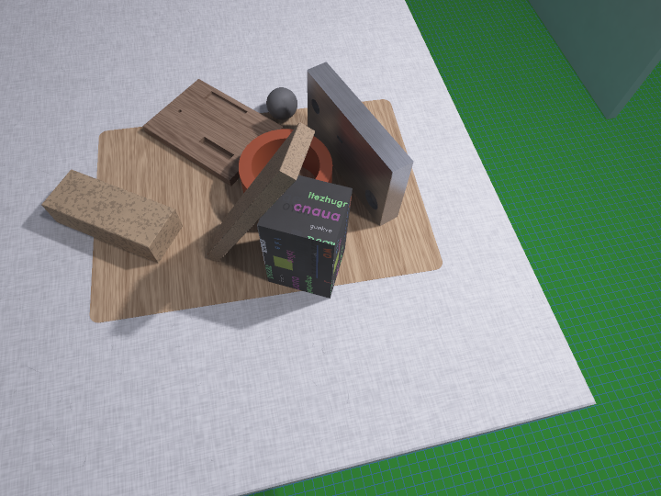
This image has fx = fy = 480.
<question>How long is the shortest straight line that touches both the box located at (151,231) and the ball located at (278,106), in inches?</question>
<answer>7.2</answer>
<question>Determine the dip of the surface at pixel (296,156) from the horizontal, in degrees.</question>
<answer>27</answer>
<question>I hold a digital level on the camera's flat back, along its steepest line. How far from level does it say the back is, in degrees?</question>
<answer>28</answer>
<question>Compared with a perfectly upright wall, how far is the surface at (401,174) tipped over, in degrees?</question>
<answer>0</answer>
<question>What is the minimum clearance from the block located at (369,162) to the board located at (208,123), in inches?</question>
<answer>1.2</answer>
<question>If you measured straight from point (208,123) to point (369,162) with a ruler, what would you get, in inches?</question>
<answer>9.1</answer>
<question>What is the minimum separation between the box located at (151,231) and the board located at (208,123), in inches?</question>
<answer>2.9</answer>
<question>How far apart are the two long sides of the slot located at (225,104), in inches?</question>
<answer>0.6</answer>
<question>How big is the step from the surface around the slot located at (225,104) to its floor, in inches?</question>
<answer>0.2</answer>
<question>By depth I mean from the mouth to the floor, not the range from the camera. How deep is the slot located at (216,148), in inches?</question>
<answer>0.3</answer>
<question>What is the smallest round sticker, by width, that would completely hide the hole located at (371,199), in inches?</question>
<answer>1.0</answer>
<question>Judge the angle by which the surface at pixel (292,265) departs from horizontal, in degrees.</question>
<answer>90</answer>
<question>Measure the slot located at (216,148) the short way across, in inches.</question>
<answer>0.4</answer>
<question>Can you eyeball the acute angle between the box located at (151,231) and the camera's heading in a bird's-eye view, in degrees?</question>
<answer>71</answer>
